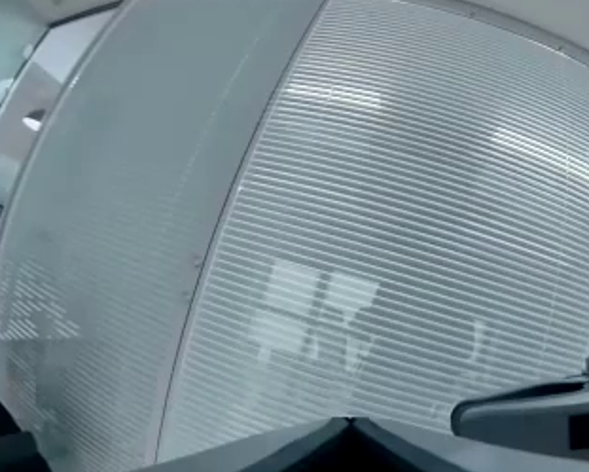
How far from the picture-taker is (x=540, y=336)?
530 millimetres

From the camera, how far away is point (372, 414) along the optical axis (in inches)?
22.53

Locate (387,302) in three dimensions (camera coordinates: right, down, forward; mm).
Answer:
(221, 157, 643)

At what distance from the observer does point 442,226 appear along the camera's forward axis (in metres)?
0.666

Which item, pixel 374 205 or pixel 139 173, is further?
pixel 139 173

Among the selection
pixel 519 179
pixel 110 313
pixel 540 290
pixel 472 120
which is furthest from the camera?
pixel 110 313

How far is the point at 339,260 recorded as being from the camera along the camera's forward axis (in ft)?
2.286

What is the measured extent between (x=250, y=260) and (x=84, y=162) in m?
0.835

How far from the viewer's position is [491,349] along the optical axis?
0.554 meters

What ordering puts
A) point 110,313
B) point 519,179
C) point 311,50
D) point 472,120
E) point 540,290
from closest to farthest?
1. point 540,290
2. point 519,179
3. point 472,120
4. point 110,313
5. point 311,50

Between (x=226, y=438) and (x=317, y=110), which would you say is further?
(x=317, y=110)

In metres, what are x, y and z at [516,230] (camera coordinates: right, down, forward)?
(0.578, -0.032, 0.620)

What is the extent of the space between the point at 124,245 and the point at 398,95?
0.953 metres

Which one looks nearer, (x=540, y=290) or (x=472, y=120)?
(x=540, y=290)

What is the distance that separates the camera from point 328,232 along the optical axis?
72.3 cm

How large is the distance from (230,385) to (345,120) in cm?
79.4

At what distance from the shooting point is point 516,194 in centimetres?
64.6

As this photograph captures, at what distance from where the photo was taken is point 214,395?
66.9cm

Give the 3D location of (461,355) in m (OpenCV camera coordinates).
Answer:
(0.395, 0.281, 0.567)

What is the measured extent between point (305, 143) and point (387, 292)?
0.473 meters

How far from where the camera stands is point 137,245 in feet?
2.769

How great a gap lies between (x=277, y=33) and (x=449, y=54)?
2.000ft

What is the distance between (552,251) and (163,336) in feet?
3.591
